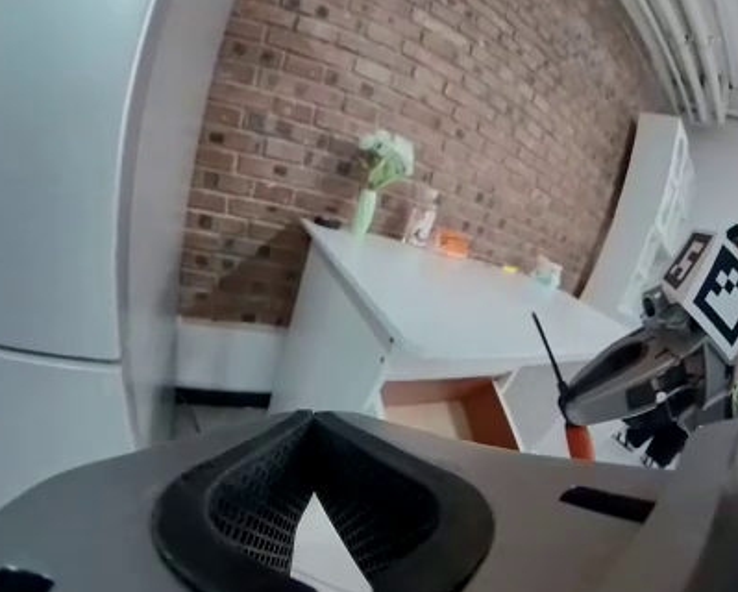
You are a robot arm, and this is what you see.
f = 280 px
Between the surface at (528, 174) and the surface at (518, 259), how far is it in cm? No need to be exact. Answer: 39
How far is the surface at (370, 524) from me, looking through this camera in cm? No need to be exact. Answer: 7
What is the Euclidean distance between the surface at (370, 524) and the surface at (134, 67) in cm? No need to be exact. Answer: 25
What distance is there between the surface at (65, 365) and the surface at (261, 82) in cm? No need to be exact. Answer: 75
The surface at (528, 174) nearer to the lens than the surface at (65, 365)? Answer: no
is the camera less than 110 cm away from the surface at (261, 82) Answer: yes
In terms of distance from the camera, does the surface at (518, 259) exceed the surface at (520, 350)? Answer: yes
